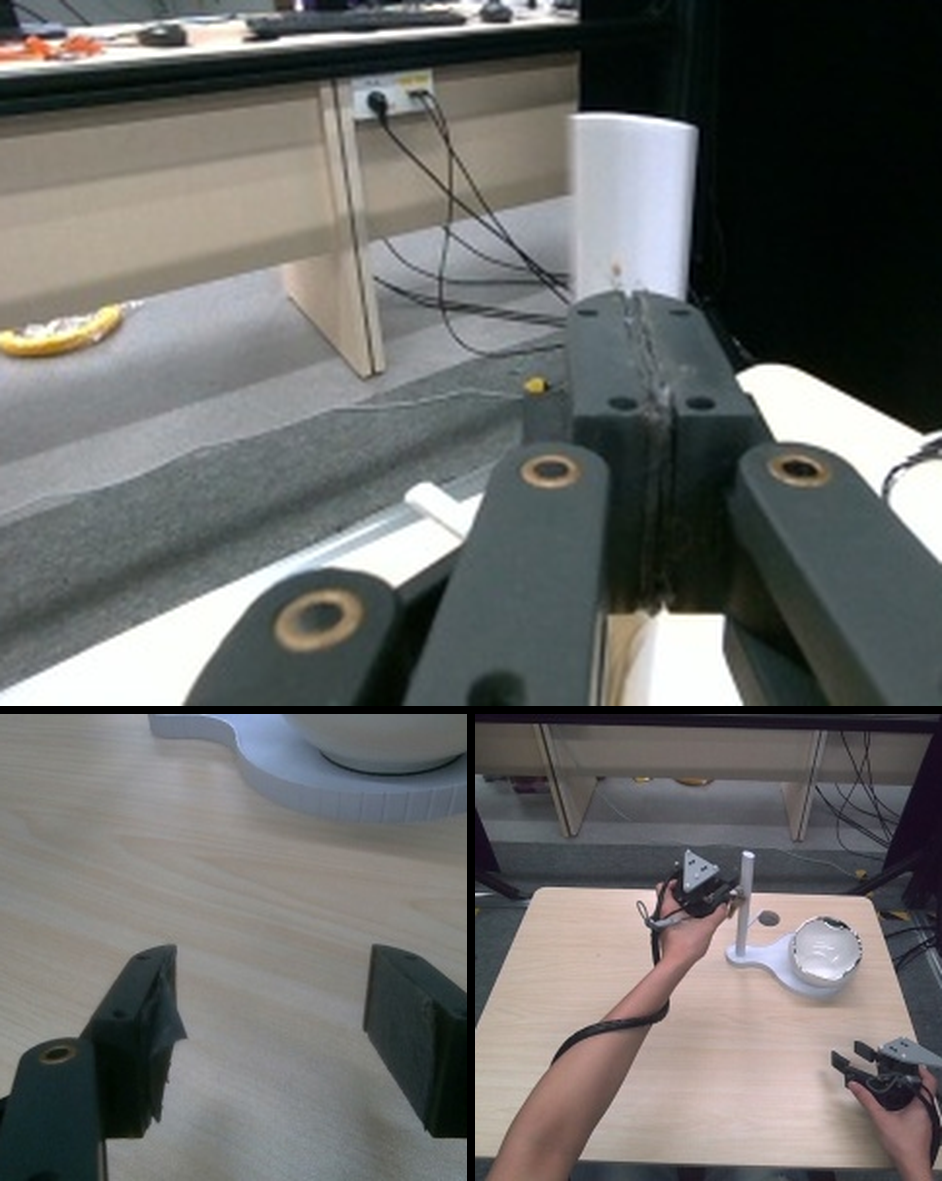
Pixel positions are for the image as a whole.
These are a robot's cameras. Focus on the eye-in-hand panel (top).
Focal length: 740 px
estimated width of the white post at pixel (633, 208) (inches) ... 0.8
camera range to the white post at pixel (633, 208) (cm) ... 12.3
